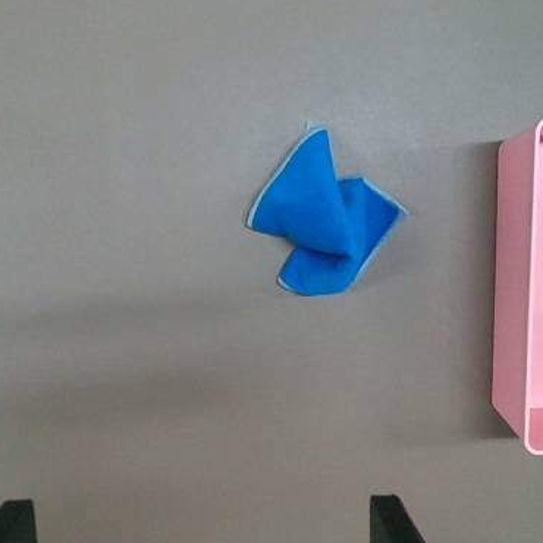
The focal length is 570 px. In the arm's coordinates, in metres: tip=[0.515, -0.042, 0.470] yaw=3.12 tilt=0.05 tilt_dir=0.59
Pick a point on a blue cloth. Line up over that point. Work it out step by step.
Blue cloth: at (338, 222)
Where the gripper would land: (246, 290)
Offset right in the picture ≈ 0.090 m
Offset up in the picture ≈ 0.075 m
Picture right, in the arm's axes = (cos(yaw), sin(yaw)) = (cos(3.12), sin(3.12)) = (-1.000, 0.022)
Picture up, in the arm's axes = (-sin(yaw), cos(yaw)) = (-0.022, -1.000)
Move = offset right × picture right + offset up × picture up = 0.090 × (-1.000, 0.022) + 0.075 × (-0.022, -1.000) = (-0.092, -0.073) m
Target = tip + move = (0.515, -0.042) + (-0.092, -0.073) = (0.423, -0.115) m
Length of the move = √((-0.092)² + (-0.073)²) = 0.117 m
Lined up already (within 0.02 m)? 0.117 ≥ 0.02, so no
